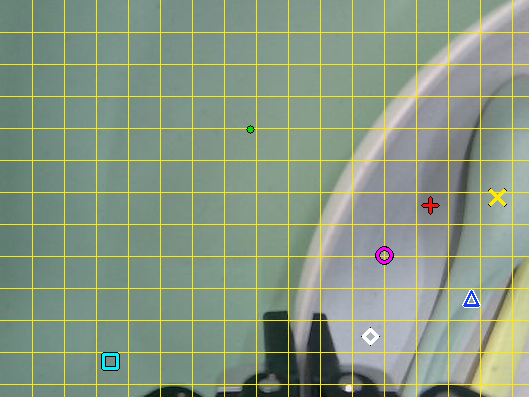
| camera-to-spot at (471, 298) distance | 18.7 centimetres |
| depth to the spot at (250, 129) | 15.0 centimetres |
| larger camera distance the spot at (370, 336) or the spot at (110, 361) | The spot at (370, 336) |
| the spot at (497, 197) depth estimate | 17.1 centimetres |
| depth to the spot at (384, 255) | 17.0 centimetres |
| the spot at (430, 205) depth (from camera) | 17.2 centimetres |
